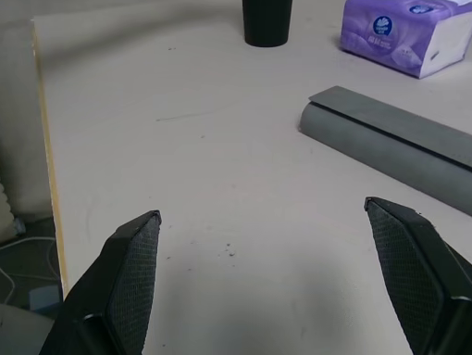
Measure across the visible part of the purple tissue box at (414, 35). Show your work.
Physical size ≈ 14.7 cm
Edges: (342, 26), (468, 43)
Size in the image = √((468 − 342)² + (43 − 26)²) = 127 px
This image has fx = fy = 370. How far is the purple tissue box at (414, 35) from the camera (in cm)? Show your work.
Distance from the camera = focal length × physical size / size in the image = 370 × 14.7 / 127 = 42.8 cm
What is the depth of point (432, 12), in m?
0.377
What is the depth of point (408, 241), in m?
0.097
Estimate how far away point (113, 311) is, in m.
0.084
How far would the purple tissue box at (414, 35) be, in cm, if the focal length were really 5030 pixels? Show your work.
Distance from the camera = focal length × physical size / size in the image = 5030 × 14.7 / 127 = 582.2 cm
